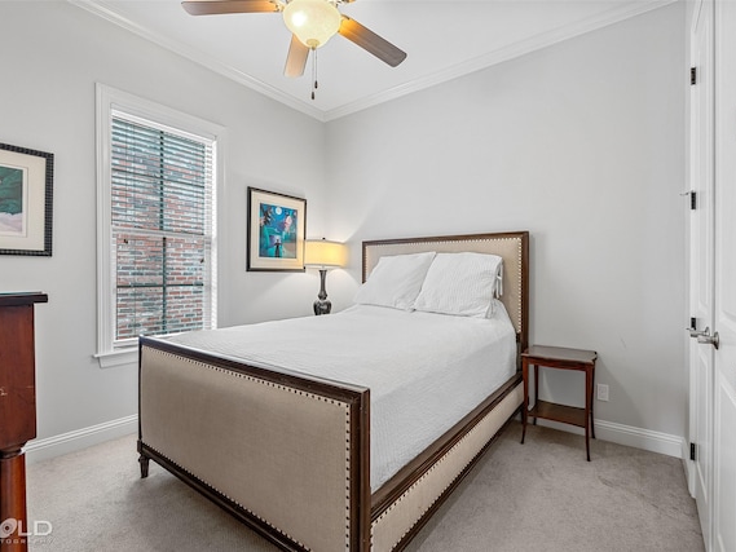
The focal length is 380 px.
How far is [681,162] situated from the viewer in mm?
2331

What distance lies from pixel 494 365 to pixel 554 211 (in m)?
1.30

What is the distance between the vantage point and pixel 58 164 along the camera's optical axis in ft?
8.04

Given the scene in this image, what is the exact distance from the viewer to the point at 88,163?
259 centimetres

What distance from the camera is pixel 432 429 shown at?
1.64 meters

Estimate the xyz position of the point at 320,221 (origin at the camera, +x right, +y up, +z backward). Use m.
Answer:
(-0.56, 0.64, -4.43)

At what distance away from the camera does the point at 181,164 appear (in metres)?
3.17

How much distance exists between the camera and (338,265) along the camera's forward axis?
4159 mm

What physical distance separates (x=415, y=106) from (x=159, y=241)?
2.60 metres

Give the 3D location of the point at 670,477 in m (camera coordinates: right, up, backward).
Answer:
(1.74, -1.16, -2.11)

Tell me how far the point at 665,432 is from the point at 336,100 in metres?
4.03

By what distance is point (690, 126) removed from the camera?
2.11 m

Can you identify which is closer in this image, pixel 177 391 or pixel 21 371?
pixel 21 371

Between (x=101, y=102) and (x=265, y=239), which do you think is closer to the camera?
(x=101, y=102)

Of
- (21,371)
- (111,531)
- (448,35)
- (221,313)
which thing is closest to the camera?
(21,371)

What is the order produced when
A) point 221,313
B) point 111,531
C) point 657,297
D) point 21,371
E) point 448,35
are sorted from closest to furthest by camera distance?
point 21,371 → point 111,531 → point 657,297 → point 448,35 → point 221,313

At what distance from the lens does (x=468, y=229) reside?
10.8 feet

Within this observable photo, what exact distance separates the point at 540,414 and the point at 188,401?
7.16 feet

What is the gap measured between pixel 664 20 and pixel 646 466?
2.85 metres

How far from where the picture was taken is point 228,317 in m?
3.43

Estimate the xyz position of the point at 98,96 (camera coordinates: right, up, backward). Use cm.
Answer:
(-183, 123, -261)

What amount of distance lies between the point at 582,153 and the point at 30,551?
3.80 meters

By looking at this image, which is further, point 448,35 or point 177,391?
point 448,35
